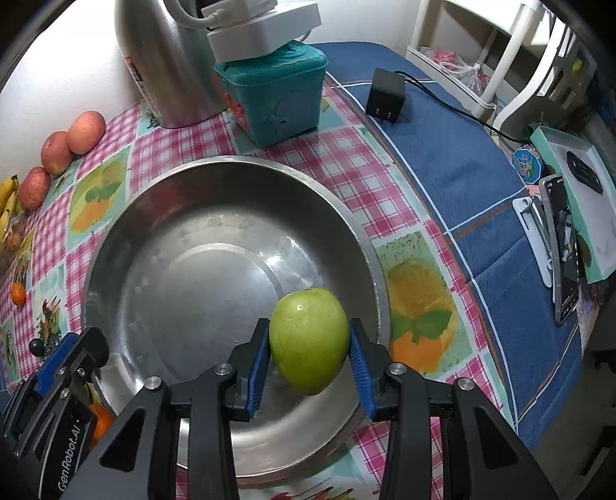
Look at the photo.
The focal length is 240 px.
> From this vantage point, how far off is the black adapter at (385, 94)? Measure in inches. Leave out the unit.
7.3
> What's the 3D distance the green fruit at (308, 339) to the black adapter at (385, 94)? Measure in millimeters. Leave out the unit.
238
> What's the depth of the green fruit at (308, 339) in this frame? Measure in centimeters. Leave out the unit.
9.3
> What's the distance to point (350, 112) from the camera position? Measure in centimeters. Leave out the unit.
22.1
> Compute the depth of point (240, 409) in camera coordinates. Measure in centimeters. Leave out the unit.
6.1
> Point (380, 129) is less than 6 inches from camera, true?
no
